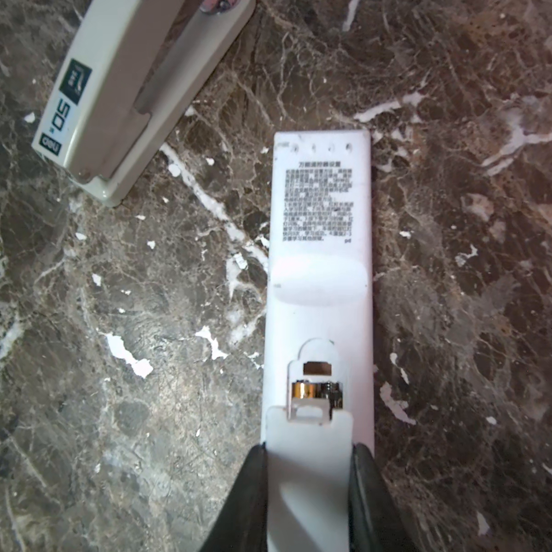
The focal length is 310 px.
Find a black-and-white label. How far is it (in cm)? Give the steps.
Pixel: (319, 217)
Edge pixels: (318, 161), (318, 240)
Size in the image = 240 - 161 = 79 px
True size ≈ 3.7 cm
Depth = focal length * true size / size in the image = 310 * 3.7 / 79 = 14.5 cm
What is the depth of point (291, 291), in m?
0.139
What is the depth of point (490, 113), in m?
0.167
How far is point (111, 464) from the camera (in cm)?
15.0
